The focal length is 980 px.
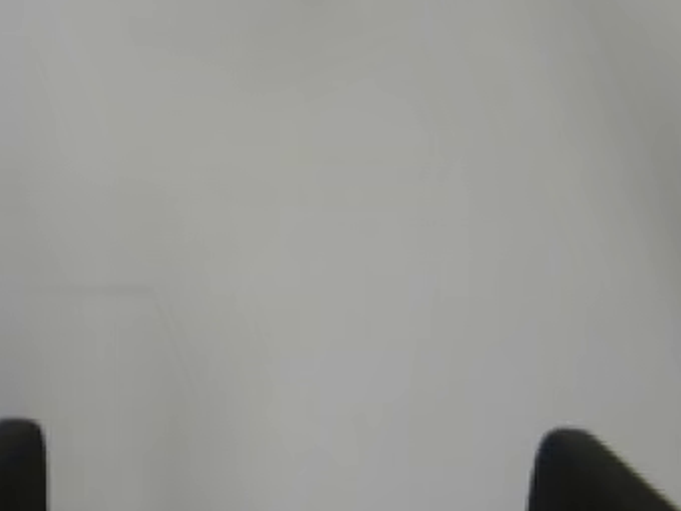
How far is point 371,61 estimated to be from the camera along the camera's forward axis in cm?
48.8

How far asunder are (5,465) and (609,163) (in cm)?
41.0

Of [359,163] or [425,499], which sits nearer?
[425,499]

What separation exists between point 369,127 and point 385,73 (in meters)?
0.039

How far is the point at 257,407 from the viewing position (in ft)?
1.212

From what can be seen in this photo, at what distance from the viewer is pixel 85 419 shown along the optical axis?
0.355 m

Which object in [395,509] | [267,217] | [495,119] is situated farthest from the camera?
[495,119]

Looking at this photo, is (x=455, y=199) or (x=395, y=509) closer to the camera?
(x=395, y=509)

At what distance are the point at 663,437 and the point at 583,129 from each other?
16.0 cm

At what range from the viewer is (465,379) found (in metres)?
0.391

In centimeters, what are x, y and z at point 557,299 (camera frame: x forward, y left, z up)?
(42.1, -9.1, -1.8)

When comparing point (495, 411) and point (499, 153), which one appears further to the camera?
point (499, 153)

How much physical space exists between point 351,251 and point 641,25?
23.0cm

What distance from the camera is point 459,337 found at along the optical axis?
40.2 cm

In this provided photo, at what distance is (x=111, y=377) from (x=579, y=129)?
0.256 metres

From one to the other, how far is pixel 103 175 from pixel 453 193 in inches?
6.13

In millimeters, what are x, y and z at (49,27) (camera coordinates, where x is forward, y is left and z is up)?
(467, 141, 111)

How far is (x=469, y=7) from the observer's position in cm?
52.4

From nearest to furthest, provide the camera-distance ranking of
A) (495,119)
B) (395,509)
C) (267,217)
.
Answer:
(395,509) → (267,217) → (495,119)

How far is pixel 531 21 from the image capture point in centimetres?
52.4

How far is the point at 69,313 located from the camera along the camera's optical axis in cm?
37.9

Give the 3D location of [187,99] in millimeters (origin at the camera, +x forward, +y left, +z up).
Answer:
(454, 72, 73)

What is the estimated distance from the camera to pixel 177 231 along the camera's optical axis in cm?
41.0
